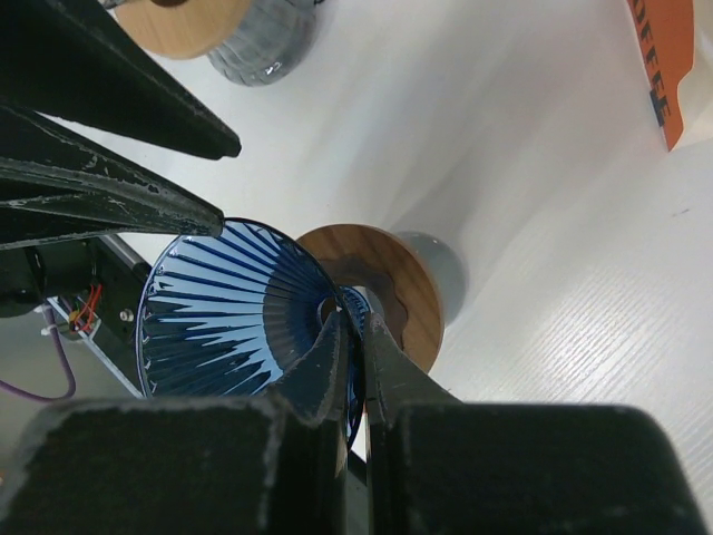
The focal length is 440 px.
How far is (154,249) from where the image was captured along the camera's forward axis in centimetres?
45.4

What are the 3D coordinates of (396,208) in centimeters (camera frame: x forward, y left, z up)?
(35.6, -2.8, 5.0)

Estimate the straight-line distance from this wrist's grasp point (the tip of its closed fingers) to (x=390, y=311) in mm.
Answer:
70

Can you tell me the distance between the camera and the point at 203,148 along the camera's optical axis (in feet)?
0.457

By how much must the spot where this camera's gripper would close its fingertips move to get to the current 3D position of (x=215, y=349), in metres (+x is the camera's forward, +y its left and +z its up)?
(0.026, 0.058, -0.015)

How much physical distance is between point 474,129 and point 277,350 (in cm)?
23.1

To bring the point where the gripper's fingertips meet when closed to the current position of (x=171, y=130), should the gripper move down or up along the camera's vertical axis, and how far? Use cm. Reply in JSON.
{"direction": "up", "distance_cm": 5.9}

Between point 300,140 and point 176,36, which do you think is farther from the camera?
point 300,140

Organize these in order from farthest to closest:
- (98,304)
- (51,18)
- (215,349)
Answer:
(98,304) > (215,349) > (51,18)

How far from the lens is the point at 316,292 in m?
0.197

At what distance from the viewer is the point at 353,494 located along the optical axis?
0.302 ft

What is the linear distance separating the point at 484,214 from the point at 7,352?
61.6cm

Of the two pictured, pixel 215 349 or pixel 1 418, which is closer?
pixel 215 349

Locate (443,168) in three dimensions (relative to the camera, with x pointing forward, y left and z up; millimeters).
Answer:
(338, -64, 79)

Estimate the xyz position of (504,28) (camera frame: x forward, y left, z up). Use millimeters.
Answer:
(311, -103, 175)

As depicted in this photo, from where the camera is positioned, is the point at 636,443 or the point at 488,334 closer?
the point at 636,443

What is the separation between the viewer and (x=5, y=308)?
1.243 ft

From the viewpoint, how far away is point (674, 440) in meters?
0.304

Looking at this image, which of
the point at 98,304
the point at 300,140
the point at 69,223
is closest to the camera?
the point at 69,223

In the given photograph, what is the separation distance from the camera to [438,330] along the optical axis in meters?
0.212

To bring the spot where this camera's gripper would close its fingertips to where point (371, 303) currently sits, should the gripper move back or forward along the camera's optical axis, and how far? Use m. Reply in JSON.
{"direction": "forward", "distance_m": 0.065}

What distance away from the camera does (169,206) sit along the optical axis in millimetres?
118

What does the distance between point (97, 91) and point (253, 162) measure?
11.31 inches

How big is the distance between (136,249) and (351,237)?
13.29 inches

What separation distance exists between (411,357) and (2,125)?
0.582ft

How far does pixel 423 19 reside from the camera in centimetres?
33.0

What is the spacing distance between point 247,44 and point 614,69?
0.258 m
